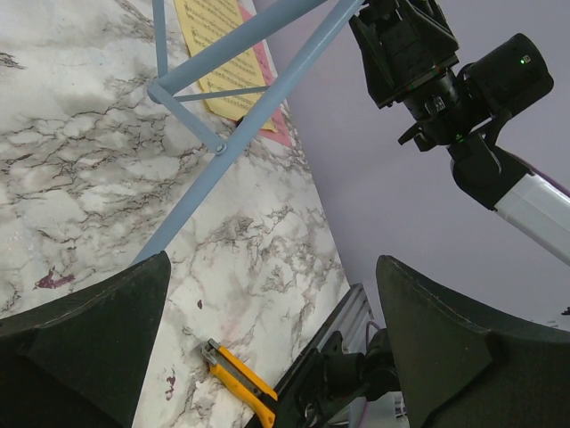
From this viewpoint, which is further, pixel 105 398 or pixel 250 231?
pixel 250 231

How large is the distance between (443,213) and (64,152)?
2.191 ft

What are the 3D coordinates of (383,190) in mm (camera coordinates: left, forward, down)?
(-207, 757, -61)

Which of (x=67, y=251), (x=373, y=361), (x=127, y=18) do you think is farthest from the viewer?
(x=373, y=361)

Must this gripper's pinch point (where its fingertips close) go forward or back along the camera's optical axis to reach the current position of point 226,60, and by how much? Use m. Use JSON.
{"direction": "forward", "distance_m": 0.136}

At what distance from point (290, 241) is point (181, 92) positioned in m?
0.285

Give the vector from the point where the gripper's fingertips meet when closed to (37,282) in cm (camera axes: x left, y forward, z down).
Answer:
(16.5, 8.8, 2.5)

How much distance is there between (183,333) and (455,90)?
0.354 meters

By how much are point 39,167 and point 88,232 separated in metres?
0.060

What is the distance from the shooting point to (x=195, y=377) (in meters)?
0.332

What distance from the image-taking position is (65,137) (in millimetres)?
286

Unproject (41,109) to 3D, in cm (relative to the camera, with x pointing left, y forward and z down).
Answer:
(19.7, 27.5, -8.7)

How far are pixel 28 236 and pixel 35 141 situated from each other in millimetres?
76

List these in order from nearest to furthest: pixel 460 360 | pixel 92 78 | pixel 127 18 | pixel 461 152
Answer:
1. pixel 460 360
2. pixel 92 78
3. pixel 461 152
4. pixel 127 18

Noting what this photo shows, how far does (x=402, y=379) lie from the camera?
0.118 m

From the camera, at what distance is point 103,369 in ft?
0.315

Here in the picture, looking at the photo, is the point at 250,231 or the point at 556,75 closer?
the point at 250,231

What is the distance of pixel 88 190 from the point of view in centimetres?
29.1

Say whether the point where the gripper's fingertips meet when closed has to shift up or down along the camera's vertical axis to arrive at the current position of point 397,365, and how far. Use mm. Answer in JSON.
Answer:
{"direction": "down", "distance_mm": 33}

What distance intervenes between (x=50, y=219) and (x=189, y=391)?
0.630 feet

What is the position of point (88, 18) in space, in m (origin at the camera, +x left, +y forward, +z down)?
(0.199, 0.344, -0.199)

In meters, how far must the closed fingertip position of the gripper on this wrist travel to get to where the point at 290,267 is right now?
0.418

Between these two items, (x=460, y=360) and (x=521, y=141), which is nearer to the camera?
(x=460, y=360)

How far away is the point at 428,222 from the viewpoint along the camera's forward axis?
0.733 m

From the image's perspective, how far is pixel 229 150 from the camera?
0.810 feet

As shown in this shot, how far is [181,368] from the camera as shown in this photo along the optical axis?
0.321 metres

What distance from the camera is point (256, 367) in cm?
41.5
